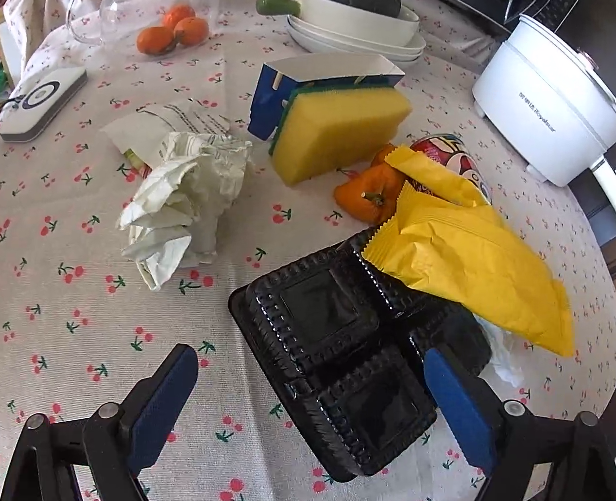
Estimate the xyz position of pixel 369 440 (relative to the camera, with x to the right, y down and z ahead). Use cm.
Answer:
(2.5, 7.8, 10.3)

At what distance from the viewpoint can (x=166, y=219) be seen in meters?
0.102

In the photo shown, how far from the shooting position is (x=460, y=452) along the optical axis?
13.4 centimetres

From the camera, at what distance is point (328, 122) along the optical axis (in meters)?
0.147

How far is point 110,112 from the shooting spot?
184 millimetres

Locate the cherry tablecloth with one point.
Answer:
(55, 326)

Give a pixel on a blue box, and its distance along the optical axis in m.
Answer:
(317, 82), 0.151 m

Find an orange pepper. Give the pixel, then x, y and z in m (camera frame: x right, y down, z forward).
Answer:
(366, 189), at (0.036, -0.037, 0.178)

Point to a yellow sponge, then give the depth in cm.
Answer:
(342, 126), 15.5 cm

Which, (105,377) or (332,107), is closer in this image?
(105,377)

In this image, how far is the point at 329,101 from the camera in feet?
0.496

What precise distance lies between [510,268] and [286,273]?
10.6cm

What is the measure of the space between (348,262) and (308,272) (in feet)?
0.067

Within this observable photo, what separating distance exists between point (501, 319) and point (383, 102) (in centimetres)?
14.3

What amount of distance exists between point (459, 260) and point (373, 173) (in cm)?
8.0

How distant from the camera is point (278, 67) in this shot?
5.67 inches

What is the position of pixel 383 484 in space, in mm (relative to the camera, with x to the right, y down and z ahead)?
(40, 124, 119)

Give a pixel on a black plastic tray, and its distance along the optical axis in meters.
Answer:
(347, 350), 0.119 meters

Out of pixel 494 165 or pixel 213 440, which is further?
pixel 494 165

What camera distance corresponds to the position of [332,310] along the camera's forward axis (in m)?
0.124

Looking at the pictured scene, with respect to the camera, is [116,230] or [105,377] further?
[116,230]

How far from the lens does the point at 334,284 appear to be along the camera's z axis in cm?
13.0

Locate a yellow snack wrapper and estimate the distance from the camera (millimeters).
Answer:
(468,258), 125 millimeters
